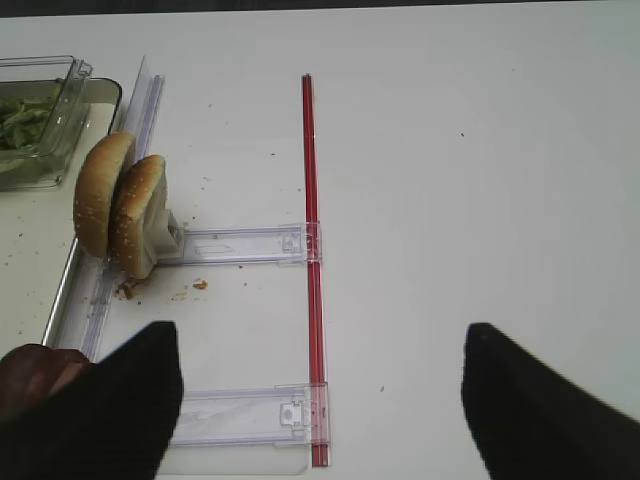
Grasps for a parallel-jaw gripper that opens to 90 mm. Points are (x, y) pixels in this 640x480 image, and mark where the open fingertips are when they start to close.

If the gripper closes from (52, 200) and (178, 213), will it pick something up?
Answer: Yes

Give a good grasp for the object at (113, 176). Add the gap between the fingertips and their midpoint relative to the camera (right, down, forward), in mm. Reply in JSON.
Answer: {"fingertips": [[59, 189], [184, 205]], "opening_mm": 90, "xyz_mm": [-139, -19, 338]}

